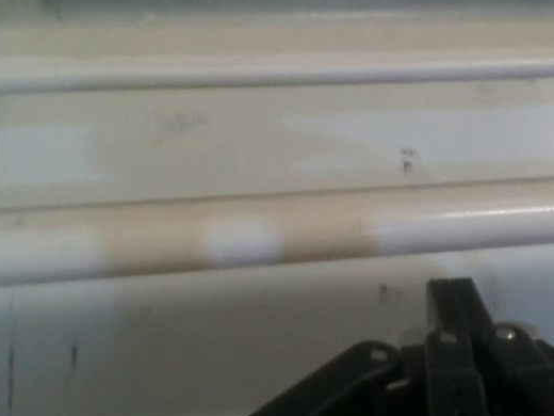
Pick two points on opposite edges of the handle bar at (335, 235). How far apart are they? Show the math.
Actual size ≈ 1.8 cm
Edges: (332, 193), (337, 258)
Apparent size = √((337 - 332)² + (258 - 193)²) = 65 px
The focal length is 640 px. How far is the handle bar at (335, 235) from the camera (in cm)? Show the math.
Depth = focal length · actual size / apparent size = 640 · 1.8 / 65 = 17.7 cm
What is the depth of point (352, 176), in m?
0.342
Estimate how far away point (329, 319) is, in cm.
30.5
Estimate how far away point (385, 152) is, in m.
0.353
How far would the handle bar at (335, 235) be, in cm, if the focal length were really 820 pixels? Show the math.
Depth = focal length · actual size / apparent size = 820 · 1.8 / 65 = 22.7 cm
